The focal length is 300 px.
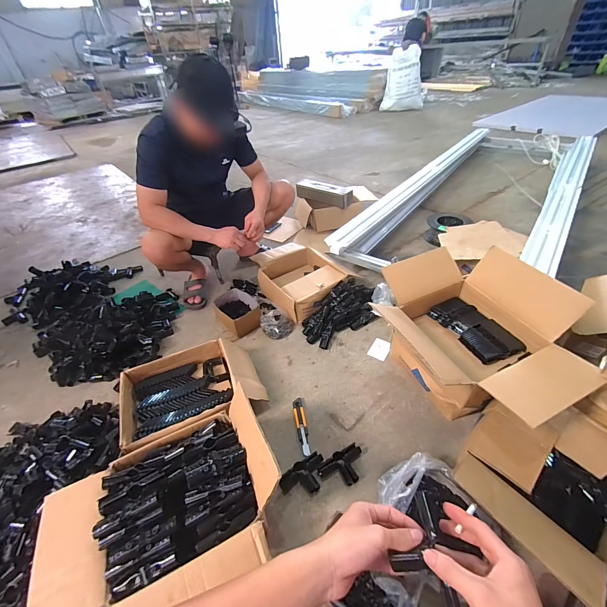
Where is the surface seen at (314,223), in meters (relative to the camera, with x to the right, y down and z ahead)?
(0.066, -0.476, 1.786)

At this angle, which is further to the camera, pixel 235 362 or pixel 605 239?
pixel 605 239

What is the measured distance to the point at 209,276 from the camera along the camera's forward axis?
1.49 meters

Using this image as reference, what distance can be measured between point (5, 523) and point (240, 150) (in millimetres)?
1393

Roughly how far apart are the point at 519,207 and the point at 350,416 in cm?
175.8

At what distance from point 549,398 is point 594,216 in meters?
1.54

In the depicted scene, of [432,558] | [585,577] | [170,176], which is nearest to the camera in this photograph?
[432,558]

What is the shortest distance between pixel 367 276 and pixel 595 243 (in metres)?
1.23

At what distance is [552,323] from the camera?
793 mm

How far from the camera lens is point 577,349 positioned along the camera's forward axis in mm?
1019

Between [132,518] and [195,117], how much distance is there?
46.06 inches

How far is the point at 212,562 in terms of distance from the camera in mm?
594

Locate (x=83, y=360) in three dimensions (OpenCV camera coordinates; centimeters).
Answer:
(-82.2, 21.3, 111.5)

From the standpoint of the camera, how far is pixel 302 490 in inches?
31.56

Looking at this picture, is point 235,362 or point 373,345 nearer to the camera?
point 235,362

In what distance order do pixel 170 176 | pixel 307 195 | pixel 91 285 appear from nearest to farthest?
pixel 170 176, pixel 91 285, pixel 307 195

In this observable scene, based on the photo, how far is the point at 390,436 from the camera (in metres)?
0.90

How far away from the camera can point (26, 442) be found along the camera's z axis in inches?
35.20

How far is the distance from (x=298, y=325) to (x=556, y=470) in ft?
2.89

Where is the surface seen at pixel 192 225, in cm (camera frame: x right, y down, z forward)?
(-43.5, -30.7, 117.3)

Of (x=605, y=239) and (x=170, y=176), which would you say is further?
(x=605, y=239)

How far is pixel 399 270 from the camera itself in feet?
3.13

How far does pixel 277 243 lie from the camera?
186.5cm
